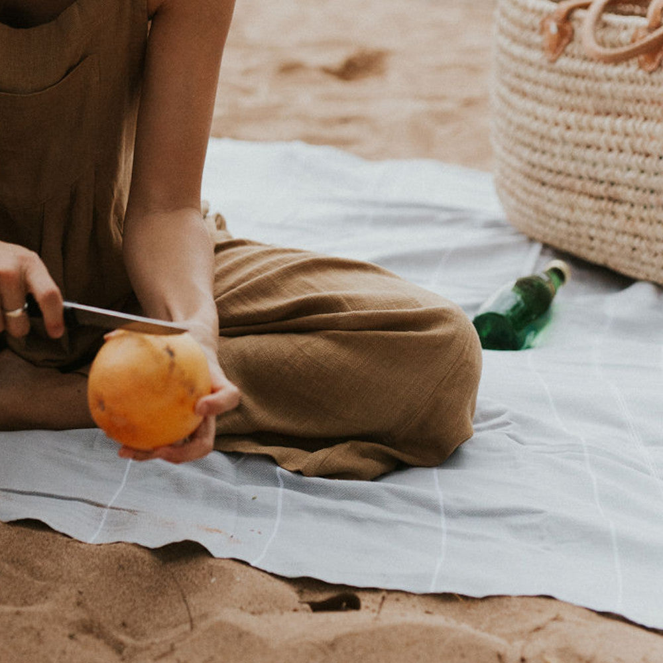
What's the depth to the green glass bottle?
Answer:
It's roughly 1.75 m from the lens.
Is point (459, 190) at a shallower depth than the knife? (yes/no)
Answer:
no
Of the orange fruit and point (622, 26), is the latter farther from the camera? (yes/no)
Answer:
yes
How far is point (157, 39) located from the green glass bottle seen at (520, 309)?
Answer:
Best guess: 0.64 m.
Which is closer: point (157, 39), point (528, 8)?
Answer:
Should be point (157, 39).
